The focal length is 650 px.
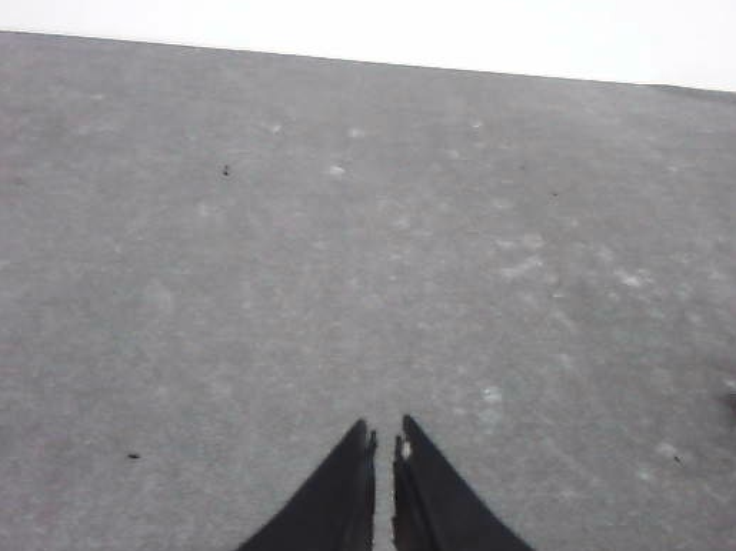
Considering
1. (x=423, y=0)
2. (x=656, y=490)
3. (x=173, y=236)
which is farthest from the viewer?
(x=423, y=0)

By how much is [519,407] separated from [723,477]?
0.087 m

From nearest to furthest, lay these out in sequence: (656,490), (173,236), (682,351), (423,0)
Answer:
(656,490), (682,351), (173,236), (423,0)

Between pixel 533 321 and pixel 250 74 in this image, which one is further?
pixel 250 74

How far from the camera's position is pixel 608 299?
37.2cm

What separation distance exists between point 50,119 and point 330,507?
1.621ft

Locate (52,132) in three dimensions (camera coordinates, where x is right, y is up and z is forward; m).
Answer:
(-0.228, 0.104, 0.480)

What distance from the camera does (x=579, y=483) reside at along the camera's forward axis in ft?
0.850

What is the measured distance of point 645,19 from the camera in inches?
27.47

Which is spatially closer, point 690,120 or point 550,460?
point 550,460

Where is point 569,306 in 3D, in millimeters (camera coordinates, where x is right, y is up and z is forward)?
(113, -17, 362)

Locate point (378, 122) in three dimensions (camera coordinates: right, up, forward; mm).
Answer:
(9, 134, 567)

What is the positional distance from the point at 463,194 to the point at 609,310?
146 mm

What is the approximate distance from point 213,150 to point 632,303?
30.9cm

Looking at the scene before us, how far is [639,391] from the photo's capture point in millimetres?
308

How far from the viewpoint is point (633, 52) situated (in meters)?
0.718

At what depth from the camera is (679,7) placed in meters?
0.693

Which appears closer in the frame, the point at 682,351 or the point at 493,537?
the point at 493,537

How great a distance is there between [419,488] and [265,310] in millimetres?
243

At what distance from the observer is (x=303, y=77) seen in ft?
2.110

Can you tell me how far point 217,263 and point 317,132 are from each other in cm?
20.8

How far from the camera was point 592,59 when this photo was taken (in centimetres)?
72.0

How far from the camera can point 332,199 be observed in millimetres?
440
